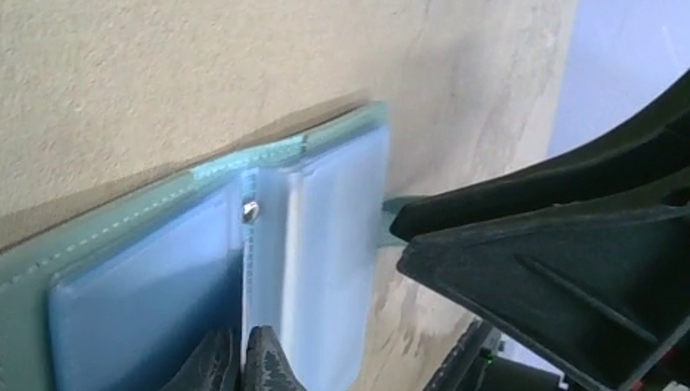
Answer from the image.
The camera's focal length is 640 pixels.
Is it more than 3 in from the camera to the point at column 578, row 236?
yes
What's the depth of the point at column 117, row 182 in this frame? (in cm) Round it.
12 cm
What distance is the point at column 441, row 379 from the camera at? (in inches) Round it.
17 in
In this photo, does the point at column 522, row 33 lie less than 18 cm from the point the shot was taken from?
no
